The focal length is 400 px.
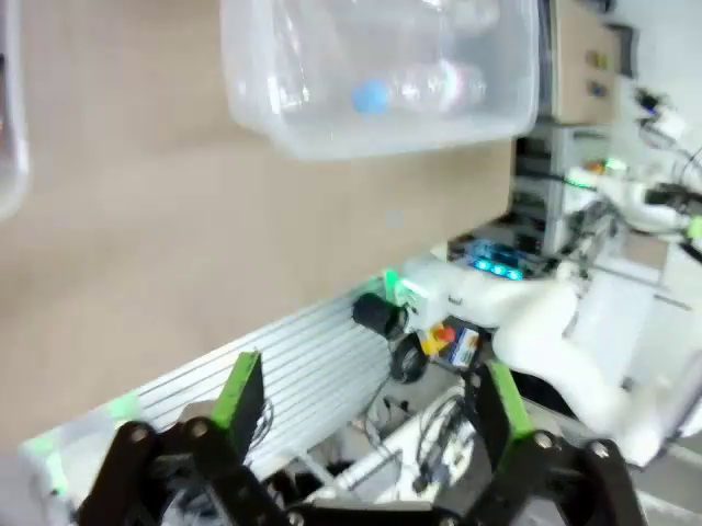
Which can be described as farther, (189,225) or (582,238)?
(582,238)

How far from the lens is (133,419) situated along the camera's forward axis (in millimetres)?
586

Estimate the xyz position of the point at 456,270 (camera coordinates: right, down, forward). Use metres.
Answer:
(0.242, 0.003, 0.891)

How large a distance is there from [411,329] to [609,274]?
1.228 metres

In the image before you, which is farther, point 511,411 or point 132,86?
point 132,86

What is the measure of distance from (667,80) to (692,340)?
78.20 inches

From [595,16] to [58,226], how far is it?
7.288ft

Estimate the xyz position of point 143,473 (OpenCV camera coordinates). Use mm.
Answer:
(-51, 50, 79)

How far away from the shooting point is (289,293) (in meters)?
0.575

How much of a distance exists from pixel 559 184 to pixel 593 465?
1.788 m

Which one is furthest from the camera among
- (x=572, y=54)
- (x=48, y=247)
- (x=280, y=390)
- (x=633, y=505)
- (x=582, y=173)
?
(x=582, y=173)

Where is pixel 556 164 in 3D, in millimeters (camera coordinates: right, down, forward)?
(893, -451, 1532)

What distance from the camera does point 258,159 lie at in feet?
1.564

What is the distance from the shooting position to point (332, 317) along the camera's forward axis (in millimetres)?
858

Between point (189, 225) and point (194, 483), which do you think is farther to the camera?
point (189, 225)

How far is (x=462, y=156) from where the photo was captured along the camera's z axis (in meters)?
0.753

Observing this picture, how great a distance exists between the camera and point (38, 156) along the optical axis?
0.302 m

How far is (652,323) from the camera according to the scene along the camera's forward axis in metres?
2.443

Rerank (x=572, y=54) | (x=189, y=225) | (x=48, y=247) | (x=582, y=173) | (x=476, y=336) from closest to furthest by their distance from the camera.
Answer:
(x=48, y=247) → (x=189, y=225) → (x=572, y=54) → (x=582, y=173) → (x=476, y=336)

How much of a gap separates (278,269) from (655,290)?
5.920ft

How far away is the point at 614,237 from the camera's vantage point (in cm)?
220.2

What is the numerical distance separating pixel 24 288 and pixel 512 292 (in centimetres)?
84.2

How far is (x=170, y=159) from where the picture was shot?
0.404m
